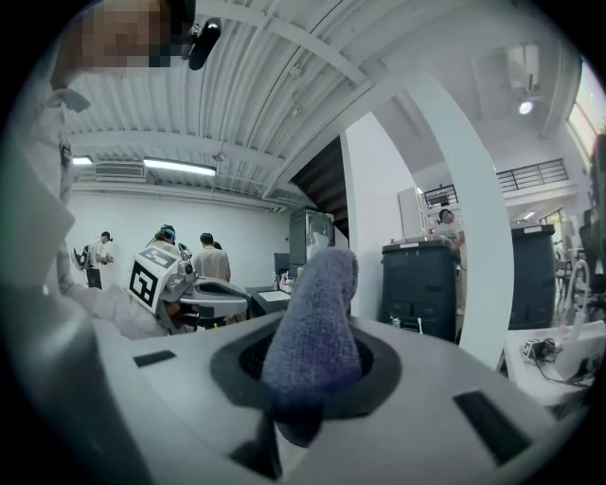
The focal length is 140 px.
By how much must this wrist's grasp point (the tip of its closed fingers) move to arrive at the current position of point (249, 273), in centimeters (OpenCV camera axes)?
(-130.5, 66.9, 299.5)

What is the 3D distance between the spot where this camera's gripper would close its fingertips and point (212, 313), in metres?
0.156

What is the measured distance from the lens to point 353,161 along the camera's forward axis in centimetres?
130.9

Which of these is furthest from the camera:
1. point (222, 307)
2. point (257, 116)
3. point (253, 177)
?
point (253, 177)

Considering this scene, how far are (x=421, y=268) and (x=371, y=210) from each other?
752 mm

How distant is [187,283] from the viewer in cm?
18.6

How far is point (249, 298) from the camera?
0.698 feet

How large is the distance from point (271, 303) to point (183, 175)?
3228 millimetres

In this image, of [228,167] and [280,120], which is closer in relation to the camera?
[280,120]

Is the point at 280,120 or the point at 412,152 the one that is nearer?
the point at 280,120

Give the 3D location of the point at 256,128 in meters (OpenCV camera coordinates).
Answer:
(-0.667, -1.494, 1.535)

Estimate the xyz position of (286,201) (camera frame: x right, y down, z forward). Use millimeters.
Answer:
(-458, -910, 3123)

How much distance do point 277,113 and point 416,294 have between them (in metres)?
2.245

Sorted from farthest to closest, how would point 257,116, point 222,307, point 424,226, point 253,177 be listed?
point 253,177 > point 424,226 > point 257,116 > point 222,307

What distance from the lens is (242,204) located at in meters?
2.978

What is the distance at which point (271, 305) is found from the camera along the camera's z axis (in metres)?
1.047

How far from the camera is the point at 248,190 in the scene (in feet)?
10.406

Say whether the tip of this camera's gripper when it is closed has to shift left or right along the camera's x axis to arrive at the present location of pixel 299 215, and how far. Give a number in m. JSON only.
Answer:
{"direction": "left", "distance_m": 0.098}

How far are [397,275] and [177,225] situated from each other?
374.4 centimetres

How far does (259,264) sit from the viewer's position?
3.253 meters

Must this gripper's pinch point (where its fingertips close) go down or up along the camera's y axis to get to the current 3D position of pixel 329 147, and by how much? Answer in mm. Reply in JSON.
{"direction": "up", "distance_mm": 1304}

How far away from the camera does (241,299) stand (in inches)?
8.00

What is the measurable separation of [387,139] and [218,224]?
3.930 metres

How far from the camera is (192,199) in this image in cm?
259.4

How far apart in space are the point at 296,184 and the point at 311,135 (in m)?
1.163

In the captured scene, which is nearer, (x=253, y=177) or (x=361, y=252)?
(x=361, y=252)

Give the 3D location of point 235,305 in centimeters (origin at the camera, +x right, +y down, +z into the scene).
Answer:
(-10.8, 9.7, 19.3)
